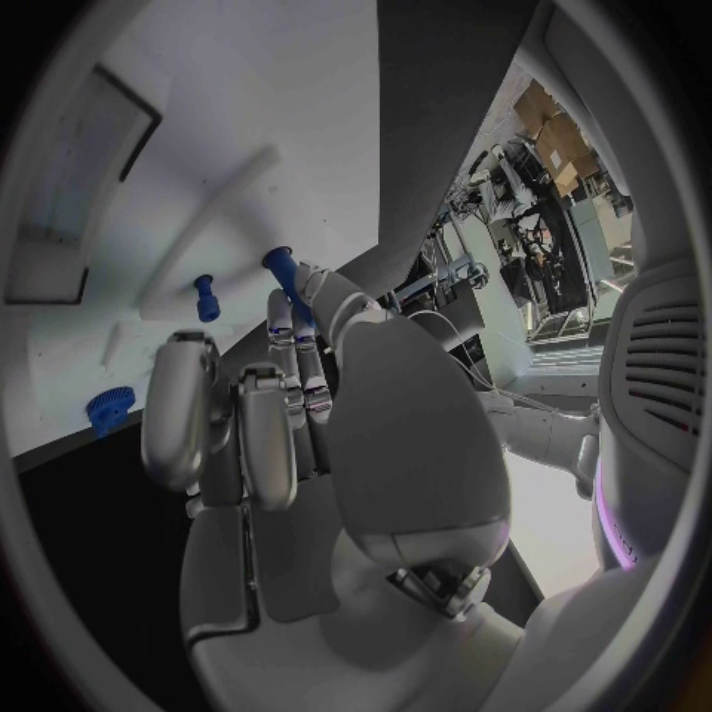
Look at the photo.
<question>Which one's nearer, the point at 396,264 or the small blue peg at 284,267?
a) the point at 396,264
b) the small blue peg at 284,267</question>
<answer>b)</answer>
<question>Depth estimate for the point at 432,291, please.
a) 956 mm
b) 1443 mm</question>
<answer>b)</answer>
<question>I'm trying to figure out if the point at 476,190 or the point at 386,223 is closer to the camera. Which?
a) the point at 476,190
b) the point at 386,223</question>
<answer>b)</answer>
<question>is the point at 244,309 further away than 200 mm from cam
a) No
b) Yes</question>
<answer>a)</answer>
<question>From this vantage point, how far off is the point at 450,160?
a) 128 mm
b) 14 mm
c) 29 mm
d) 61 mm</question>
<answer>a)</answer>
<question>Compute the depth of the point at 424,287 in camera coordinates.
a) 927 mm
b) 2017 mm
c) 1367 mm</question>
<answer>c)</answer>
